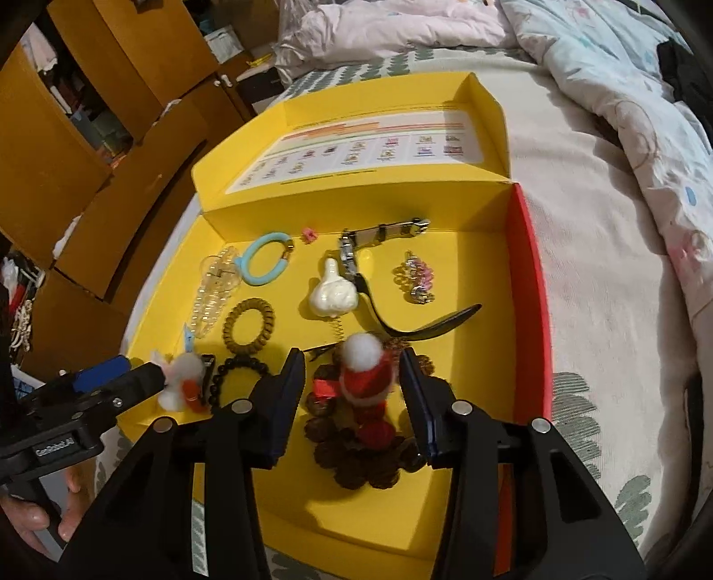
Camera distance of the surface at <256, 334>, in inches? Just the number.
8.8
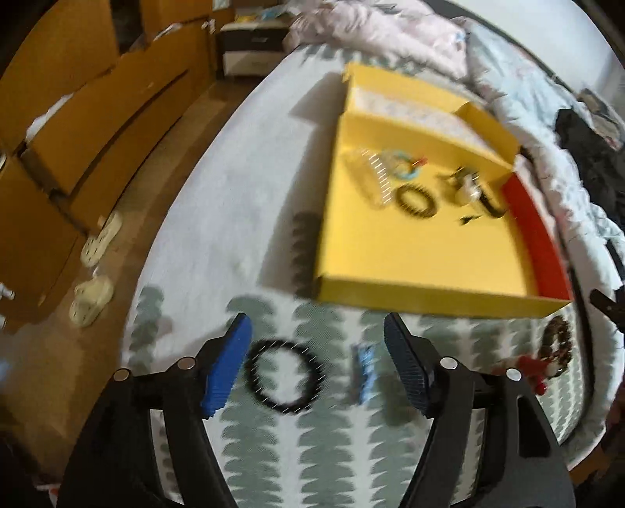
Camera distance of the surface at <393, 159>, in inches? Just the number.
10.9
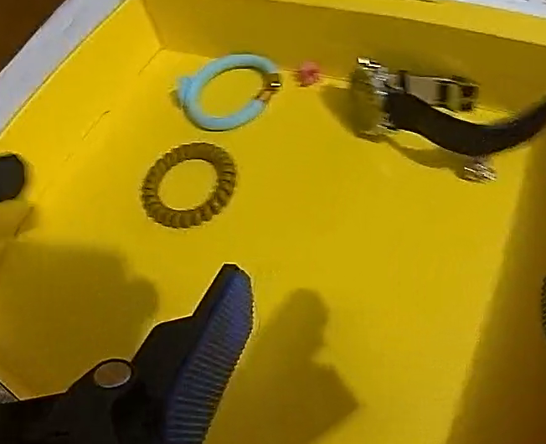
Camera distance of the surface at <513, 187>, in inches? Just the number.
9.4
